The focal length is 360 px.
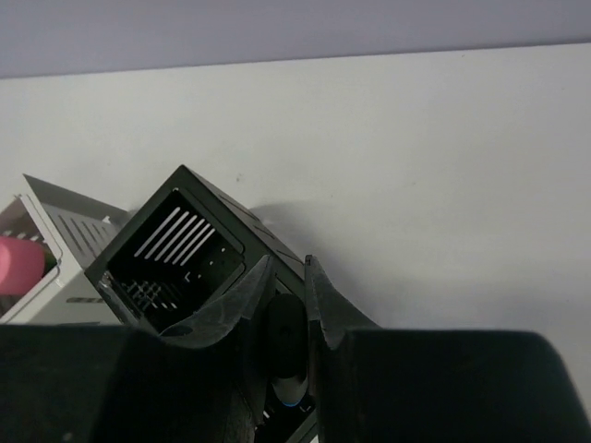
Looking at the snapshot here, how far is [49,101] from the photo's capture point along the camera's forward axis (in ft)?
1.599

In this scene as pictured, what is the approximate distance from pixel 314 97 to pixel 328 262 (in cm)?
18.3

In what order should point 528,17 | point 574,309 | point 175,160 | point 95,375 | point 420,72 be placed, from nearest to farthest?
point 95,375 < point 574,309 < point 528,17 < point 420,72 < point 175,160

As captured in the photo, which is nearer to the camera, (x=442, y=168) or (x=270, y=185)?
(x=442, y=168)

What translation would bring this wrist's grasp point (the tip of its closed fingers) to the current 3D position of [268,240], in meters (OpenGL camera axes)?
(-0.020, 0.003, -0.116)

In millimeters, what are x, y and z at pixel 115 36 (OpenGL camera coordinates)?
(-213, 207, -406)

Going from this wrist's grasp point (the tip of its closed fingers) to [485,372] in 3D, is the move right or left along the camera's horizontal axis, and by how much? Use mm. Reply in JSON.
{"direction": "right", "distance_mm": 22}

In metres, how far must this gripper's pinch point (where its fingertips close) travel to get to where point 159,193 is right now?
0.151

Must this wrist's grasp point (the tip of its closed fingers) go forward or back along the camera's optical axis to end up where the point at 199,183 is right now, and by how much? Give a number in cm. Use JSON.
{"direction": "forward", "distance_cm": 10.5}

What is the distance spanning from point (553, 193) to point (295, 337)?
31.5 cm

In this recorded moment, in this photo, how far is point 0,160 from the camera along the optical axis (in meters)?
0.480

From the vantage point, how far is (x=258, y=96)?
415 mm

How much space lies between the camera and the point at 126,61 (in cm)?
44.9

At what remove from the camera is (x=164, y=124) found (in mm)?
434

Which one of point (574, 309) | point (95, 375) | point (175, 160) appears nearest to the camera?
point (95, 375)

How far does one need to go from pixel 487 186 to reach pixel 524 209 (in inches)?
1.47

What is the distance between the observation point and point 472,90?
361mm

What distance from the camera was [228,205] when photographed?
260mm

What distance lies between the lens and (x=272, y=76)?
1.370ft

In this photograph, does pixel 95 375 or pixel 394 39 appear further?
pixel 394 39

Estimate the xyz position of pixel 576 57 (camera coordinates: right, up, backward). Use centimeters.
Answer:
(26.4, 15.6, -34.6)

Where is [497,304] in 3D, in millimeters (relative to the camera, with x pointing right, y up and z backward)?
(167, -73, -310)

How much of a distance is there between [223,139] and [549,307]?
0.357 meters

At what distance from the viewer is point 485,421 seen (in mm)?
29

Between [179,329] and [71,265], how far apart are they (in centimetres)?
23.6

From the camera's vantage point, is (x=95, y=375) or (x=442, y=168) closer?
(x=95, y=375)

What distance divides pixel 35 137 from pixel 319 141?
386 mm
